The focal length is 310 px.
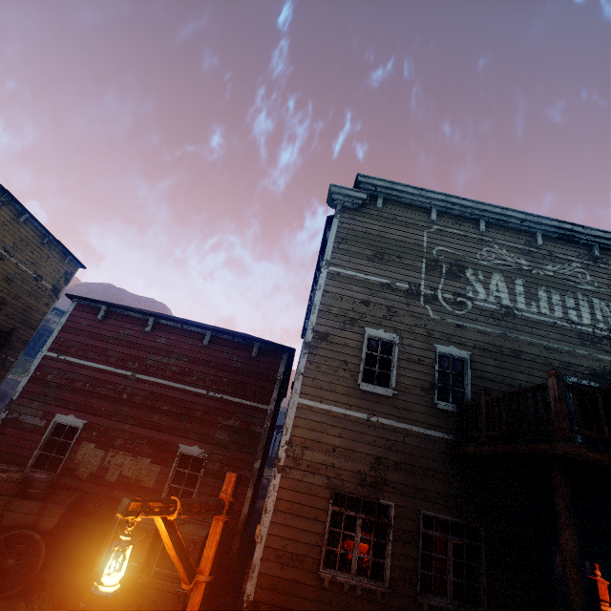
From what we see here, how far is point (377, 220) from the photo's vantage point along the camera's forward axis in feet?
33.9

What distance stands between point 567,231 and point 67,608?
17069 mm

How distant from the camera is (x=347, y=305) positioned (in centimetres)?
880

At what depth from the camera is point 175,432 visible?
9609 millimetres

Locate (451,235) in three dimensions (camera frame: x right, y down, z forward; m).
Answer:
(4.92, -2.37, 10.32)

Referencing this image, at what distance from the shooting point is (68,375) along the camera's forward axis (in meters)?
10.1

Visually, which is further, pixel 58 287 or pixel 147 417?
pixel 58 287

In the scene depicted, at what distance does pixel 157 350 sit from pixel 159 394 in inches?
60.5

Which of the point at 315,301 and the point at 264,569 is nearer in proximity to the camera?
the point at 264,569

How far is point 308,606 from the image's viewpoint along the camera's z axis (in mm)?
5902

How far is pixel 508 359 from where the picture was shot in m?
8.52

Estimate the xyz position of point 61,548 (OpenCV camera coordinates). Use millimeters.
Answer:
(-6593, 6568, 8258)

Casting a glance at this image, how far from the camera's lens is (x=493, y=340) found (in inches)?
344

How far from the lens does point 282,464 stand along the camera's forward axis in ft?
22.6

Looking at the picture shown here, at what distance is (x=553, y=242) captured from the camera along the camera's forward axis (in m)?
10.6

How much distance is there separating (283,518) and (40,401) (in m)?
8.64

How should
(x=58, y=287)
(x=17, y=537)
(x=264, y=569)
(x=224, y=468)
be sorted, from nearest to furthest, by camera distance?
1. (x=264, y=569)
2. (x=17, y=537)
3. (x=224, y=468)
4. (x=58, y=287)

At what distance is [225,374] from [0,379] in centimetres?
1333

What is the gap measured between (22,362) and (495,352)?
42636 mm

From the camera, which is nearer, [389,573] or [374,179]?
[389,573]

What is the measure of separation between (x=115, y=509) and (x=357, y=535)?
6877 mm

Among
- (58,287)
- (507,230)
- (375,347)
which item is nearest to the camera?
(507,230)

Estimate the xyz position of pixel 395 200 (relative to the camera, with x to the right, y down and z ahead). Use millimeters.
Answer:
(3172, -3709, 10742)
